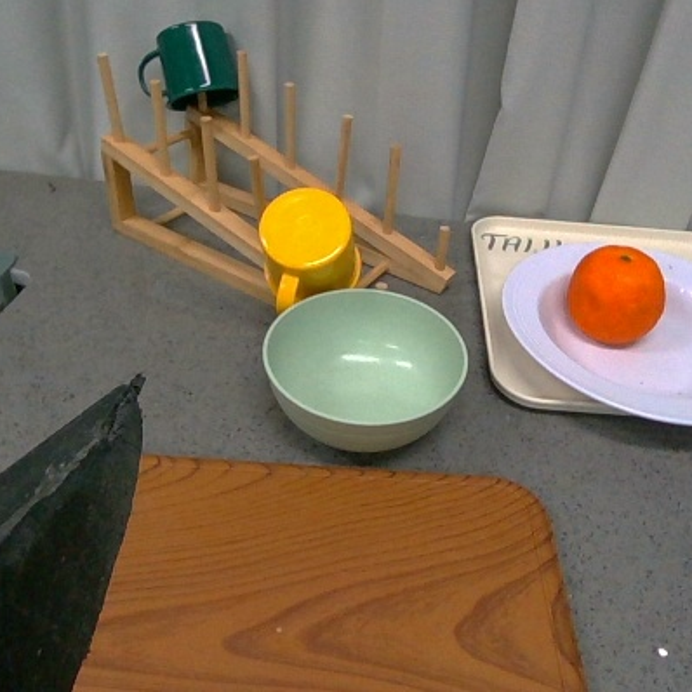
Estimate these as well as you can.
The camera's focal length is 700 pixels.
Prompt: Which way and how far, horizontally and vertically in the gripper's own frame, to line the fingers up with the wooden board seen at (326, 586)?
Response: Move 2.9 cm left and 25.9 cm down.

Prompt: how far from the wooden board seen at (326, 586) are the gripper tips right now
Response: Around 30.6 cm, I'd say.

